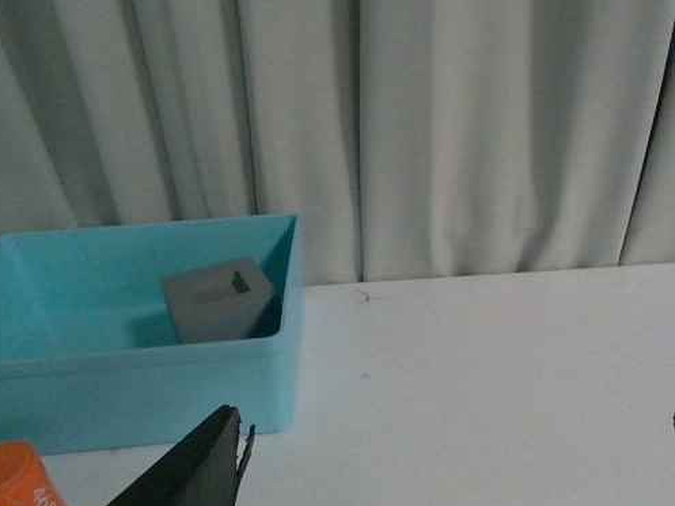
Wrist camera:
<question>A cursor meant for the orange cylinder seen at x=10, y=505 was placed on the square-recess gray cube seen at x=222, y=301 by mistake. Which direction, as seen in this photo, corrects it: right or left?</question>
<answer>Left.</answer>
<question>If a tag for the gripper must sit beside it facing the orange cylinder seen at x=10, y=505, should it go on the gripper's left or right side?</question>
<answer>Left.</answer>
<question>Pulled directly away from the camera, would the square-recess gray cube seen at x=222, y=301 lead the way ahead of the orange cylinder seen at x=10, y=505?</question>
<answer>Yes.</answer>
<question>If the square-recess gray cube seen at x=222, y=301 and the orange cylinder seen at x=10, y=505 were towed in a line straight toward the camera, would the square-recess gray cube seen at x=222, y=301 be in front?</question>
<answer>No.</answer>
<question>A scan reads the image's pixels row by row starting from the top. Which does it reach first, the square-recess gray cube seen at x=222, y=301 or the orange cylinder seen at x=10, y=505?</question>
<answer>The square-recess gray cube.</answer>
